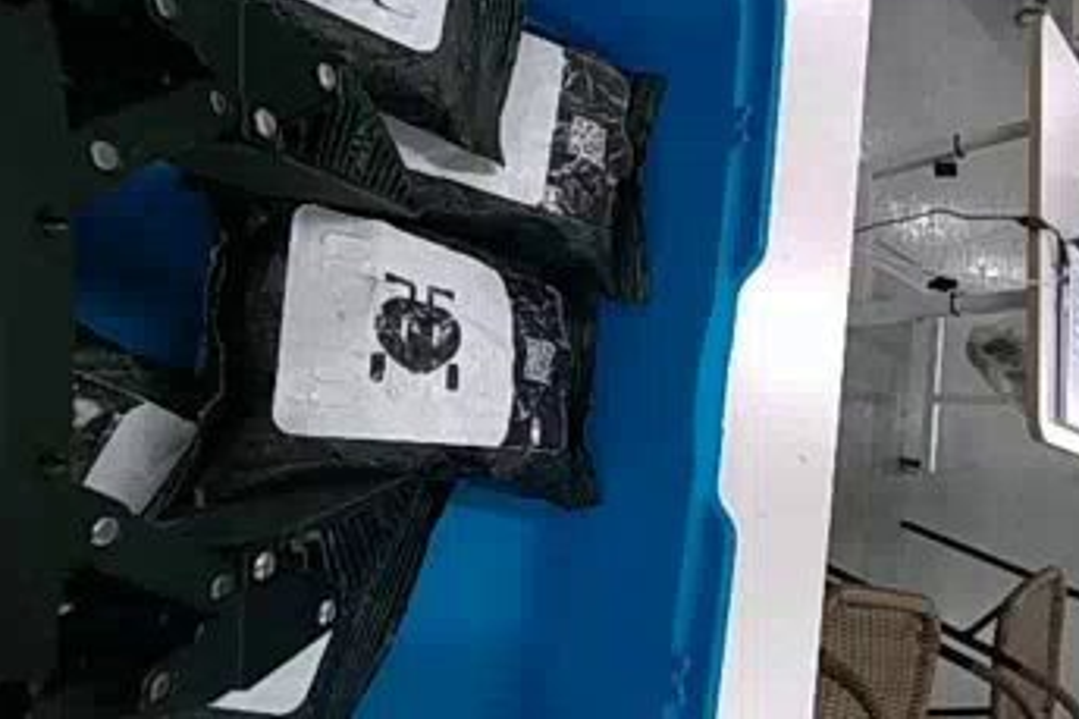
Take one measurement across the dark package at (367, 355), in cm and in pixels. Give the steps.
Actual size ≈ 11.1 cm
Endpoints: (209, 354), (592, 357)
Size in the image = √((592 − 209)² + (357 − 354)²) = 383 px
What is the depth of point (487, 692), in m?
0.23
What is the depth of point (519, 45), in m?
0.21
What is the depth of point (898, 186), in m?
2.09
